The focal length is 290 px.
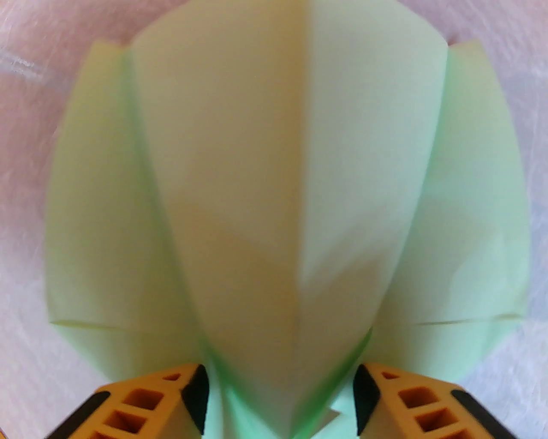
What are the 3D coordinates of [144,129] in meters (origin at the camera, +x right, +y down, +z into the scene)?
(-0.050, -0.039, 0.099)

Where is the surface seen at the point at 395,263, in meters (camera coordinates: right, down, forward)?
(0.045, 0.012, 0.097)

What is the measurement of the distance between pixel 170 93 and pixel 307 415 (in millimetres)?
137

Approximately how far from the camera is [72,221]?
0.328 ft

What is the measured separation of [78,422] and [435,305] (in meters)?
0.12

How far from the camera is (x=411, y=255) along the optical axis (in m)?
0.10

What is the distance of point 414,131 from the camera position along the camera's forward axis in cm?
9.1

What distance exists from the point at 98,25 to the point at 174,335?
14.0 centimetres

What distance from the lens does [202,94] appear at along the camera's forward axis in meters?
0.10

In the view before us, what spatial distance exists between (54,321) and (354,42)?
7.20 inches

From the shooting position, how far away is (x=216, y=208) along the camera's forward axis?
101 millimetres

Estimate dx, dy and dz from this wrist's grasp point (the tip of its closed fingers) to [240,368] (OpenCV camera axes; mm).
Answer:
(-7, 6, 8)

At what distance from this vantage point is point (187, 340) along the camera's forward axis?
0.10 meters

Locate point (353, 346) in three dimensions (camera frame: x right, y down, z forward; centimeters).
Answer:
(3.1, 4.4, 10.0)

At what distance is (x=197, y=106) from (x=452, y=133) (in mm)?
98

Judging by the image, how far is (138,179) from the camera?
0.10 meters

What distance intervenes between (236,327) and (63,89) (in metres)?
0.13

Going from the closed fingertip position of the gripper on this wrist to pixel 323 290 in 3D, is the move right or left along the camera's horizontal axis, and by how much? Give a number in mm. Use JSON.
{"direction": "right", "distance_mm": 23}

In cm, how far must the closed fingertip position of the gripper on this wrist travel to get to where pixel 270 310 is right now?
2.0

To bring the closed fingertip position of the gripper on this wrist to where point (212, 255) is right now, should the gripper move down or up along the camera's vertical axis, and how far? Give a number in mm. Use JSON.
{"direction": "up", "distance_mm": 37}

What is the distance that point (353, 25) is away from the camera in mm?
88

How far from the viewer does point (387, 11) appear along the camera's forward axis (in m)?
0.08
